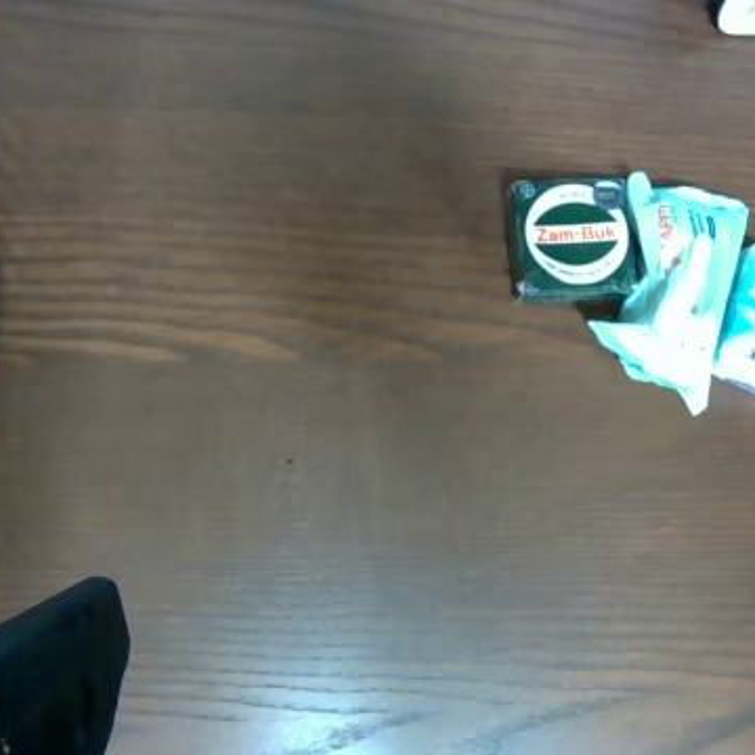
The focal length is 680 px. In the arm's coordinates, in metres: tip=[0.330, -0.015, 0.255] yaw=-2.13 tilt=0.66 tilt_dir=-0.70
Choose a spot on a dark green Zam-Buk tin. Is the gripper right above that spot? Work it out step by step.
Dark green Zam-Buk tin: pixel (575, 254)
Going straight down, the gripper lands at: (388, 541)
Error right in the picture ≈ 0.094 m
Error up in the picture ≈ 0.150 m
Picture right, in the arm's axes = (cos(yaw), sin(yaw)) = (cos(-2.13), sin(-2.13)) = (-0.531, -0.848)
Picture up, in the arm's axes = (-sin(yaw), cos(yaw)) = (0.848, -0.531)
Move = error right × picture right + error up × picture up = 0.094 × (-0.531, -0.848) + 0.150 × (0.848, -0.531) = (0.077, -0.159) m
New position = tip + move = (0.330, -0.015) + (0.077, -0.159) = (0.407, -0.174) m
Distance to move = √(0.077² + (-0.159)²) = 0.177 m
Lined up (within 0.02 m)? 0.177 ≥ 0.02, so no
